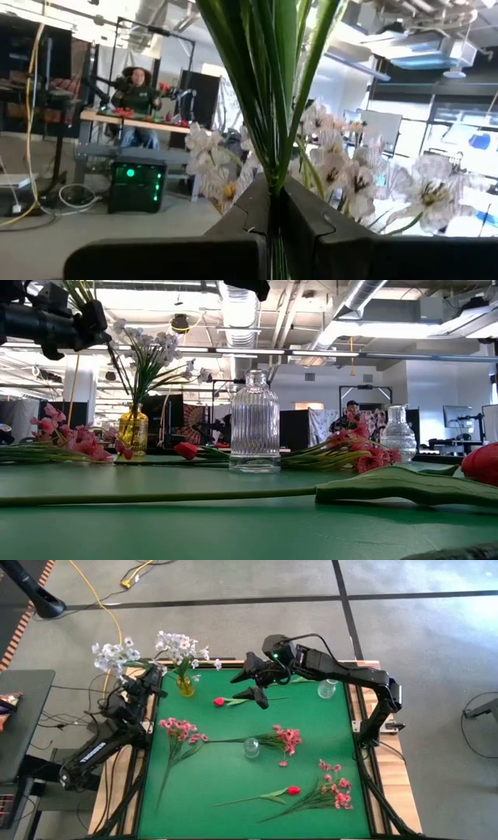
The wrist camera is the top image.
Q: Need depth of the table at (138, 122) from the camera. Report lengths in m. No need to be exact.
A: 2.29 m
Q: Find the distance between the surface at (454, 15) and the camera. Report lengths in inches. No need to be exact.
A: 122 in
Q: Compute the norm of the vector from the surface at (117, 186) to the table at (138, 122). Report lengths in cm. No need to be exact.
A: 64 cm
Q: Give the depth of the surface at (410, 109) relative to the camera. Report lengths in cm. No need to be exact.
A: 468 cm
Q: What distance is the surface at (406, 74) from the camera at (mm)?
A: 4734 mm
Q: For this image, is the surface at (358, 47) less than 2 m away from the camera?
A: no
